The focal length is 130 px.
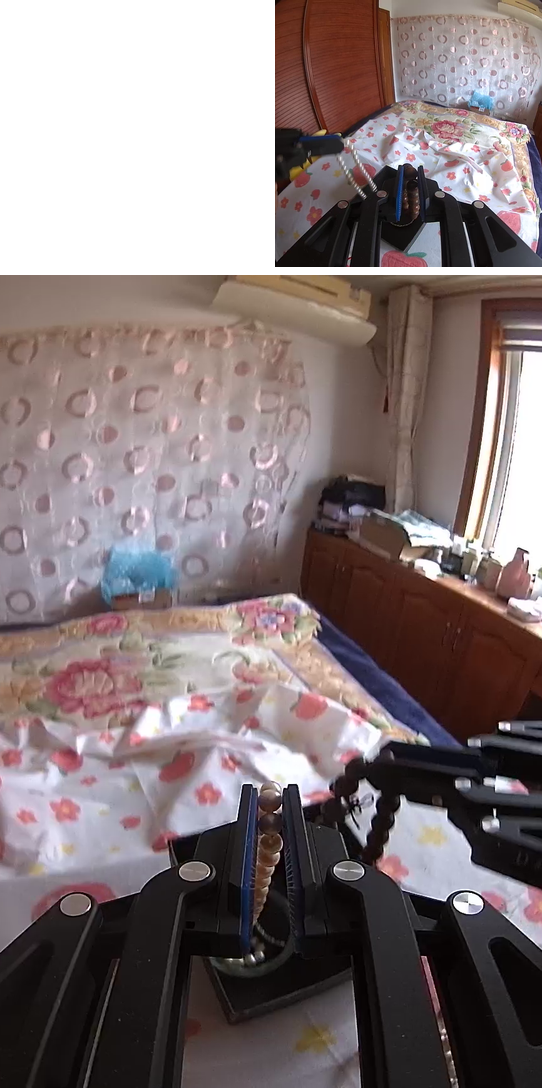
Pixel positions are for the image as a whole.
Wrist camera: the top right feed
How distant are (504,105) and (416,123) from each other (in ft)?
4.644

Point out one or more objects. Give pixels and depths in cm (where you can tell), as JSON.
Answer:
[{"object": "dark wooden bead bracelet", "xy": [411, 193]}, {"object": "floral quilt", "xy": [452, 125], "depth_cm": 102.7}]

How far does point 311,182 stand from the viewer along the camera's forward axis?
0.275m

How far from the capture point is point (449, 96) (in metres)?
1.855

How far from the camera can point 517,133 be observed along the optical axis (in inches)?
32.15

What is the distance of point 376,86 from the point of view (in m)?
1.178

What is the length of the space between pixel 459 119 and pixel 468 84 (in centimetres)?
89.4

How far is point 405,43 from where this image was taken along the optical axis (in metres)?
1.694

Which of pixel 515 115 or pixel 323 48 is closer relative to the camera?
pixel 323 48

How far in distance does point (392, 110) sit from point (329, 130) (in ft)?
2.011

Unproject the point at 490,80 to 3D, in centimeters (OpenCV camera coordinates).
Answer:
(116.8, -76.3, 141.3)

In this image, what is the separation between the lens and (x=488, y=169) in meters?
0.570

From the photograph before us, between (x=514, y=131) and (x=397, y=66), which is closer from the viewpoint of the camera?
(x=514, y=131)

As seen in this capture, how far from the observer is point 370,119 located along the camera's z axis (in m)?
1.045

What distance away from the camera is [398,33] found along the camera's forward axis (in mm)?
1649

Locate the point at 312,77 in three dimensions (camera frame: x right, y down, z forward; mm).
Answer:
(-631, -376, 600)

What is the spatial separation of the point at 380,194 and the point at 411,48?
2169 mm
